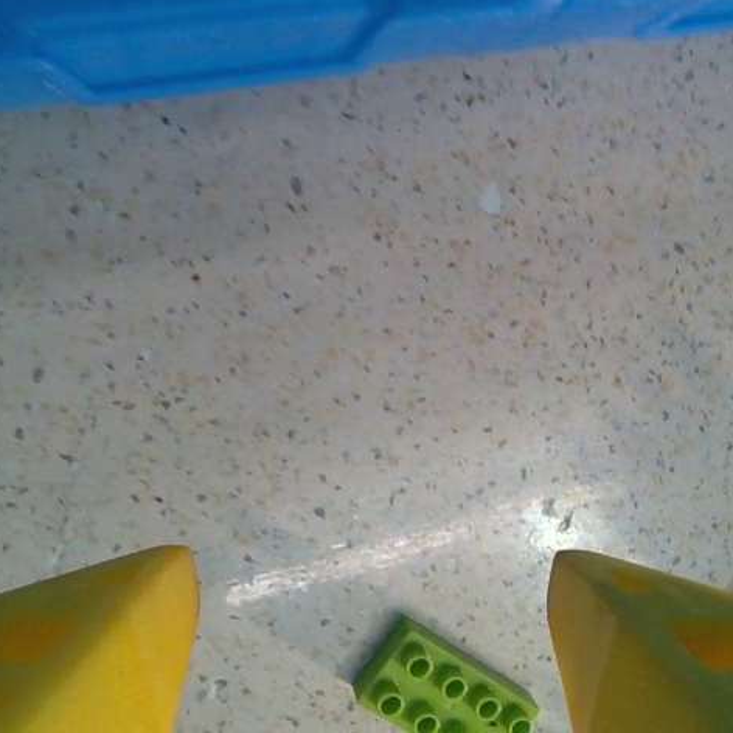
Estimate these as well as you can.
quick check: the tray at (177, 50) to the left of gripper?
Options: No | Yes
Yes

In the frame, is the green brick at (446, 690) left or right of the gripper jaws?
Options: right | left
right

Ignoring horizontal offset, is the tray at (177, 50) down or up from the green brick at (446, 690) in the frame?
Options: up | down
up

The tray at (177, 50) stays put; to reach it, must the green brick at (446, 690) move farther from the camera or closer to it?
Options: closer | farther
closer

